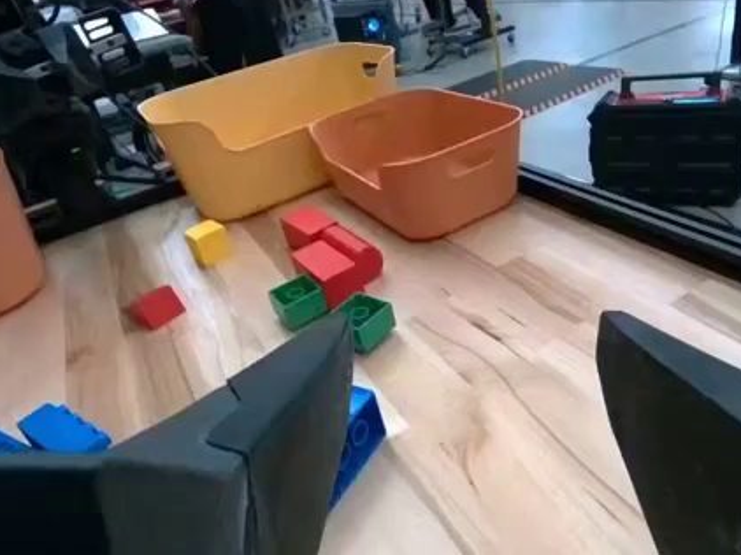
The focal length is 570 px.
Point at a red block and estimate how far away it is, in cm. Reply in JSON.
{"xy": [338, 236], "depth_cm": 46.7}
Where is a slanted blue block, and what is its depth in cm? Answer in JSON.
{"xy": [366, 434], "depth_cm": 29.3}
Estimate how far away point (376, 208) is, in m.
0.51
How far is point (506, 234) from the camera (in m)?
0.48
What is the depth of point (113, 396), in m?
0.38
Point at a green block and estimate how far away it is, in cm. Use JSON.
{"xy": [295, 297], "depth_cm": 41.3}
